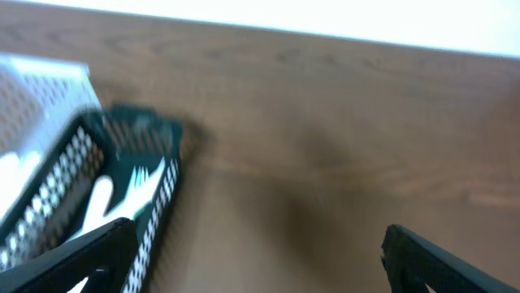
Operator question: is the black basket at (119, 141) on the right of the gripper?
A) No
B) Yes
A)
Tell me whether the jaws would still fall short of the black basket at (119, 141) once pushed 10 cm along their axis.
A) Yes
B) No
A)
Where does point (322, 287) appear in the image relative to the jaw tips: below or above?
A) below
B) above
A)
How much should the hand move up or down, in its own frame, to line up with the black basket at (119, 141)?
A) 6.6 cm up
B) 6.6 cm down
B)
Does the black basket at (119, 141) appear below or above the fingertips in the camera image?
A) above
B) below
A)
